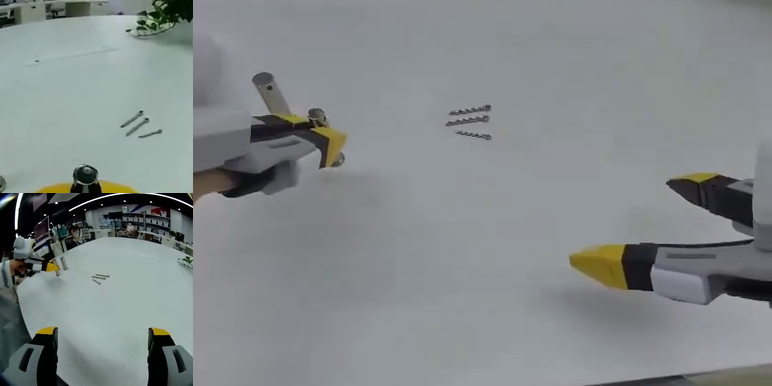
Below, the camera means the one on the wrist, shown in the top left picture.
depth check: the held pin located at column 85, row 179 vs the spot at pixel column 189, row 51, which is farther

The spot at pixel column 189, row 51.

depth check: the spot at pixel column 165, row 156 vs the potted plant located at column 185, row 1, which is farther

The potted plant located at column 185, row 1.

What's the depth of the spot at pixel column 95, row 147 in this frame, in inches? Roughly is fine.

~9 inches.

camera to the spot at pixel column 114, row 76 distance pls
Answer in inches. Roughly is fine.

~15 inches.

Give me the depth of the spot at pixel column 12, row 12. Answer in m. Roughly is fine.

~3.58 metres.

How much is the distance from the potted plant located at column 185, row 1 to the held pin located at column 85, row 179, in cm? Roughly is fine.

~78 centimetres.

